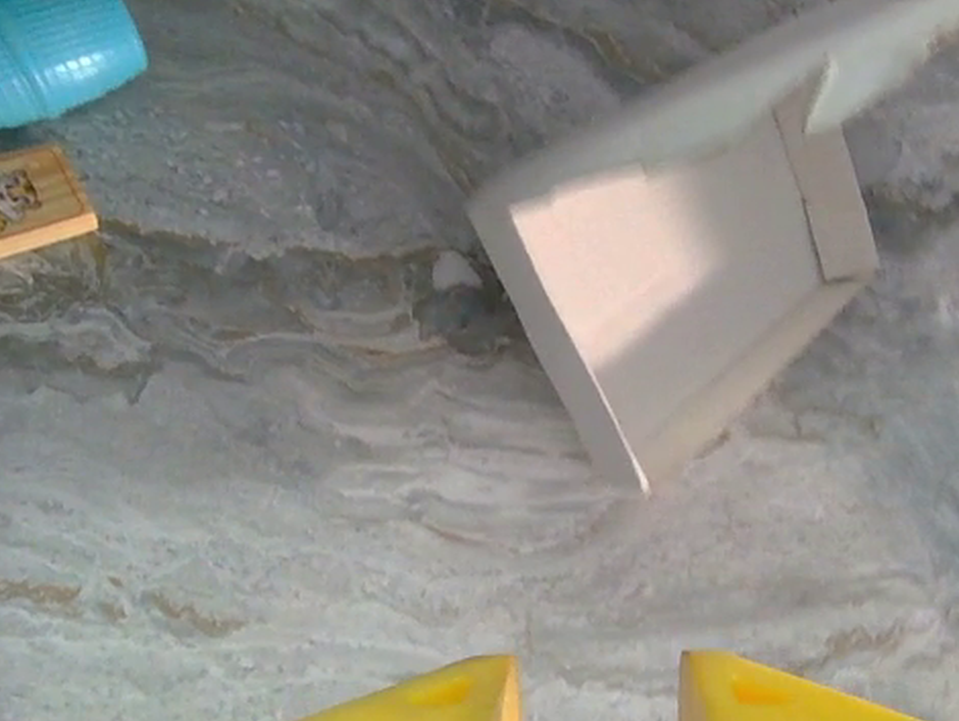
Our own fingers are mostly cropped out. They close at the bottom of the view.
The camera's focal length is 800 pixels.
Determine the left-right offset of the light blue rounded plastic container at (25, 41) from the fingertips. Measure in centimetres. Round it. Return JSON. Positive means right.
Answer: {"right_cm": -18}
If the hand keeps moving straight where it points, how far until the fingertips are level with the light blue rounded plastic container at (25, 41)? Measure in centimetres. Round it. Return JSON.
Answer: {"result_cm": 21}
